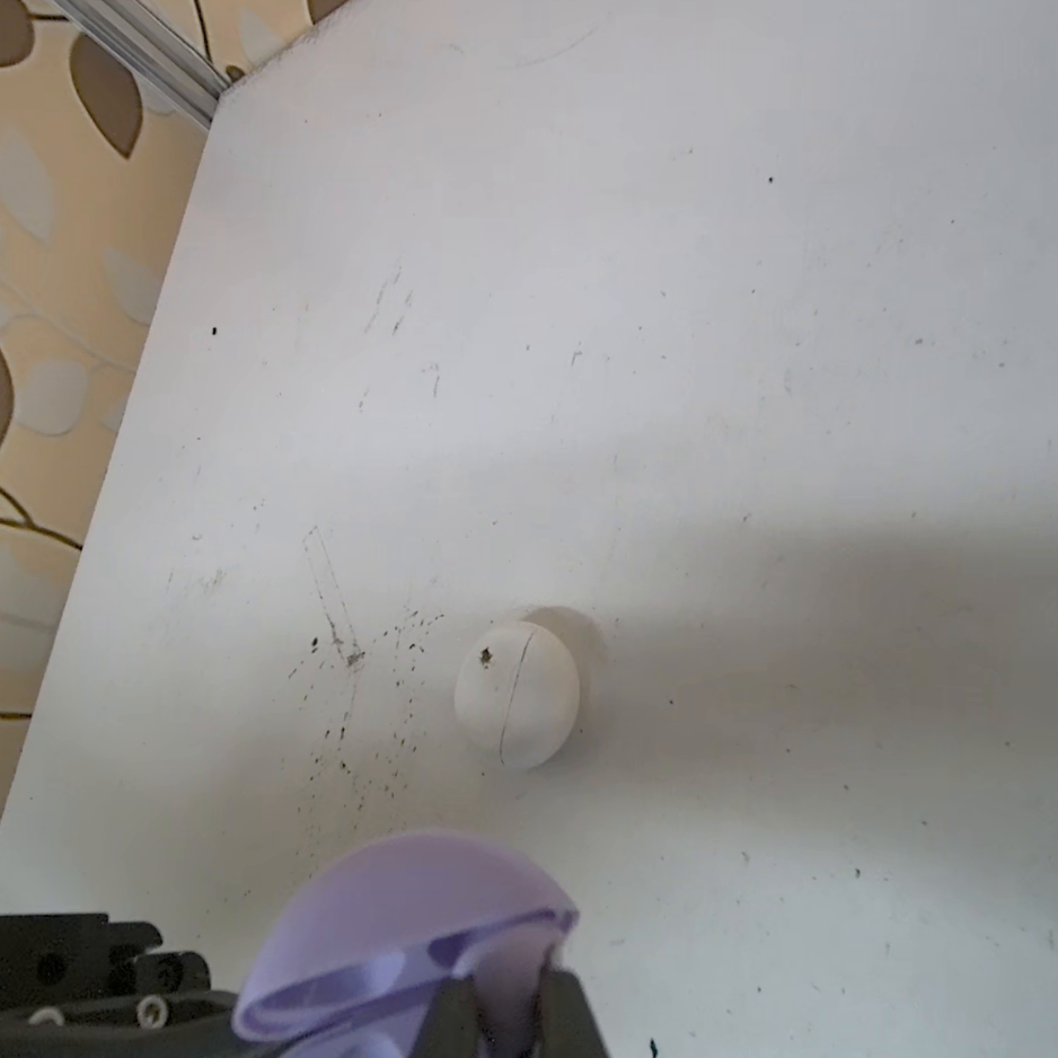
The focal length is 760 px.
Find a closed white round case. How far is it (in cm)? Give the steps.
Pixel: (518, 695)
Edges: (480, 748), (558, 637)
Span in pixels = √((558 − 480)² + (748 − 637)²) = 136 px
Physical span ≈ 4.5 cm
Depth = focal length × physical span ÷ span in pixels = 760 × 4.5 ÷ 136 = 25.1 cm
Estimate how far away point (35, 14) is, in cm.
60.9
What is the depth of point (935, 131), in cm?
24.6
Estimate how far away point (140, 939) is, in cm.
18.2
